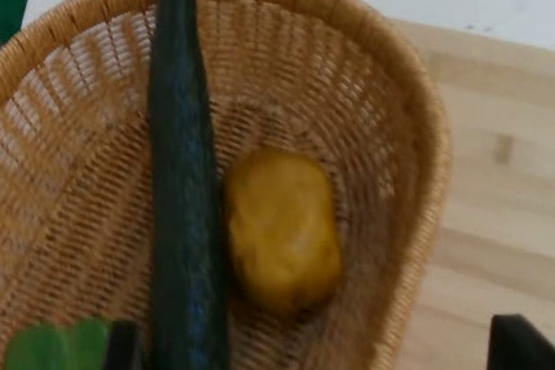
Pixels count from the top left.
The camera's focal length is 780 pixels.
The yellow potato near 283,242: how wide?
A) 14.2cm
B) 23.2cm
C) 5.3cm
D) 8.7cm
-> C
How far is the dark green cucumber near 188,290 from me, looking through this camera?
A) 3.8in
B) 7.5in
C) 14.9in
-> C
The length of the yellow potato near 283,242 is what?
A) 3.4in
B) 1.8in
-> A
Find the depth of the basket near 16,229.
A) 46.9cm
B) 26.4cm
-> A
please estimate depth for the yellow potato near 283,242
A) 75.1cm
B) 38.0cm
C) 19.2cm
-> B
